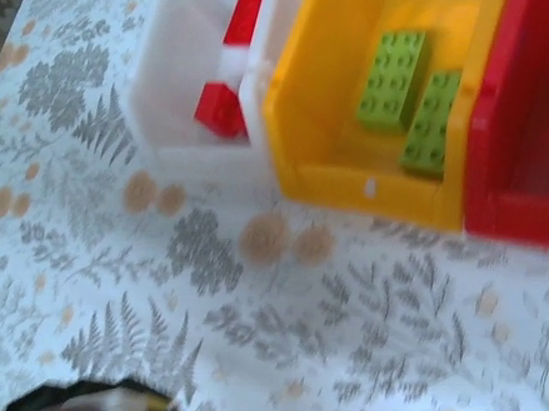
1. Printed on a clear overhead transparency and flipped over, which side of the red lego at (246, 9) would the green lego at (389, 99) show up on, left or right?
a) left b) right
a)
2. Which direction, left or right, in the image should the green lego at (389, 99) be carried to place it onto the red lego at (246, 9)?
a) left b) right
a)
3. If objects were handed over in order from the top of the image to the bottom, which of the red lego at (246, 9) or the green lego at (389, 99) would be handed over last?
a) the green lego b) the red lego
a)
